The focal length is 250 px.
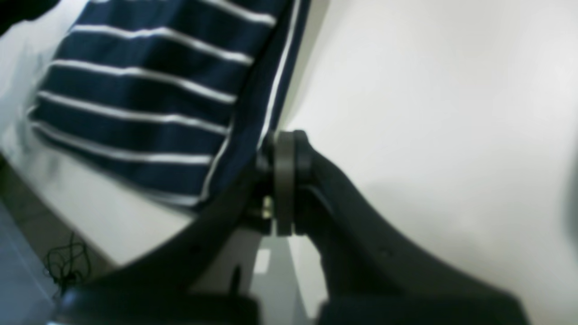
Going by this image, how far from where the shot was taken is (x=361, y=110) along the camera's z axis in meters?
0.16

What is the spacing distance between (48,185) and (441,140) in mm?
388

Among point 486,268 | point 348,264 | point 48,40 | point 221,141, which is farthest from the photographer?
point 48,40

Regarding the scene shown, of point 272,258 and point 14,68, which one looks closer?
point 272,258

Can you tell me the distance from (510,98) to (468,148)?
0.111 feet

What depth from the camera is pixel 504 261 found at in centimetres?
13.0

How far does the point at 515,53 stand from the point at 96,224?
0.36m

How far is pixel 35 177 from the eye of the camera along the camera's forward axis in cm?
28.7

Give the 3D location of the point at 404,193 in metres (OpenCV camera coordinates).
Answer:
(0.069, 0.019, 0.148)

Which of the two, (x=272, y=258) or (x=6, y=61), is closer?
(x=272, y=258)

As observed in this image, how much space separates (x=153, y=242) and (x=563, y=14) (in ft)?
1.05

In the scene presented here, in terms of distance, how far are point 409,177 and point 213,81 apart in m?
0.15

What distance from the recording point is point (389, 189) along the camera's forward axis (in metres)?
0.15

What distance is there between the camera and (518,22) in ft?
0.44

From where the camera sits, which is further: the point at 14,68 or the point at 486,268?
the point at 14,68

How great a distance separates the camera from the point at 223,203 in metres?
0.07

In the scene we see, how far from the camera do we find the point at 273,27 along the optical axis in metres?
0.18

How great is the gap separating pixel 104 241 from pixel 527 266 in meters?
0.33

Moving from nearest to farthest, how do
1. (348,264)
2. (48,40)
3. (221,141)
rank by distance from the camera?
(348,264) → (221,141) → (48,40)

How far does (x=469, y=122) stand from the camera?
0.456 ft

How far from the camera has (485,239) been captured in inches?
5.24

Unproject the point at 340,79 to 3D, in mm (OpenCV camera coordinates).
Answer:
(35, -56, 166)

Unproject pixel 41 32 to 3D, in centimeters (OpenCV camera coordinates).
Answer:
(-30.9, -16.3, 30.2)
